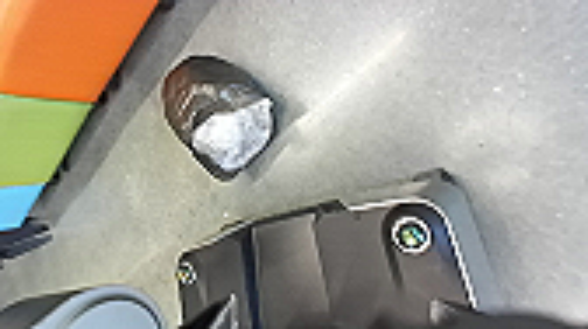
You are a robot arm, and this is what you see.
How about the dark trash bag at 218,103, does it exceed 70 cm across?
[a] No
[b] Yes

[a]

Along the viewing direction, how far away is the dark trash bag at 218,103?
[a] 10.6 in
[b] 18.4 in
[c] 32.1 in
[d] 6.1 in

[c]

